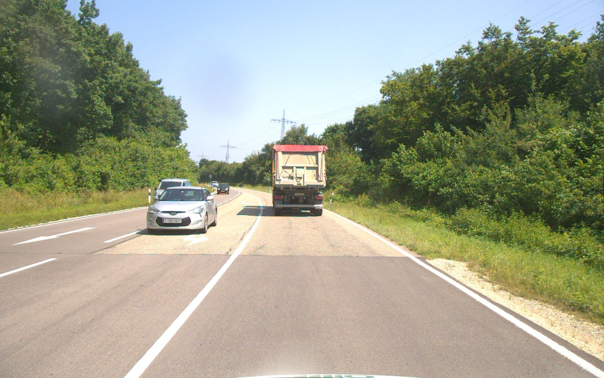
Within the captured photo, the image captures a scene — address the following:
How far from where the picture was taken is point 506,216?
15.0m

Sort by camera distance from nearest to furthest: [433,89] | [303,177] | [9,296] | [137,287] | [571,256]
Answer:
[9,296], [137,287], [571,256], [303,177], [433,89]

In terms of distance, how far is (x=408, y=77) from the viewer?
4250cm

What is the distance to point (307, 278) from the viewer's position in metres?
8.44

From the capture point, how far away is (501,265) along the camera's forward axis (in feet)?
31.3

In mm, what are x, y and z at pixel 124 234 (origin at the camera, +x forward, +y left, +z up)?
(15446, 5550, -1399)

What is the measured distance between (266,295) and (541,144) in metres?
14.6

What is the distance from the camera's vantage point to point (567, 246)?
449 inches

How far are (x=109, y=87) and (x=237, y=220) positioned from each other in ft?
114

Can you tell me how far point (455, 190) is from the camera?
77.6 ft

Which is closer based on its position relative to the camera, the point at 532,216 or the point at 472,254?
the point at 472,254

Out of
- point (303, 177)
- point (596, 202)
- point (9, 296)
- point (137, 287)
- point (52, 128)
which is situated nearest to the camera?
point (9, 296)

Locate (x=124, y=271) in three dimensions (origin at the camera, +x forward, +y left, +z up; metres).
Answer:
(8.99, 3.23, -1.43)

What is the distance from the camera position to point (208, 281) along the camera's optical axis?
8.18 meters

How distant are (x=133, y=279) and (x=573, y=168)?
47.0 feet

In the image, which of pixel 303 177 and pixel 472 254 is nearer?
pixel 472 254

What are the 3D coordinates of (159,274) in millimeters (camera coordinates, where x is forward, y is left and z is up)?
(8732, 2544, -1445)

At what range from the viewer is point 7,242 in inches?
509

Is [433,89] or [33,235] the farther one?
[433,89]

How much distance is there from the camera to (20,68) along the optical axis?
38.2 metres

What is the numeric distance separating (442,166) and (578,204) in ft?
41.6

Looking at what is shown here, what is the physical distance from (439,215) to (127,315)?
60.1ft

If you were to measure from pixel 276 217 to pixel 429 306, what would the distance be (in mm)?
17677
